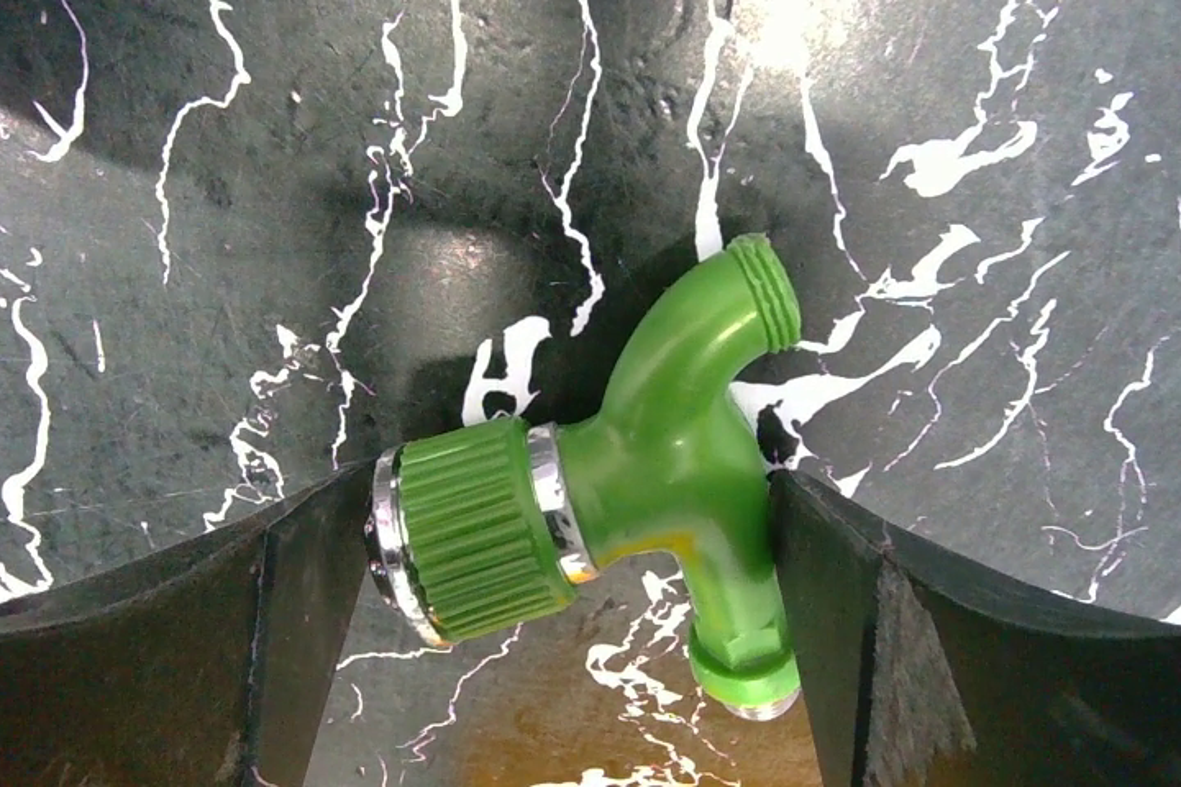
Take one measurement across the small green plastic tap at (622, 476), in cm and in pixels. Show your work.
True size ≈ 7.2 cm
Edge pixels: (378, 475), (765, 477)
Size in pixels = √((765 − 378)² + (477 − 475)²) = 387 px
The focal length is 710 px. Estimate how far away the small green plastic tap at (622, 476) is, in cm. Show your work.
Depth = focal length × true size / size in pixels = 710 × 7.2 / 387 = 13.2 cm
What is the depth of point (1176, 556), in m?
0.162
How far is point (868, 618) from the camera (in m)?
0.095
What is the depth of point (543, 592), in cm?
12.9
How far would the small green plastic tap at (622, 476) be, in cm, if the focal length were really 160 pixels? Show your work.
Depth = focal length × true size / size in pixels = 160 × 7.2 / 387 = 3.0 cm
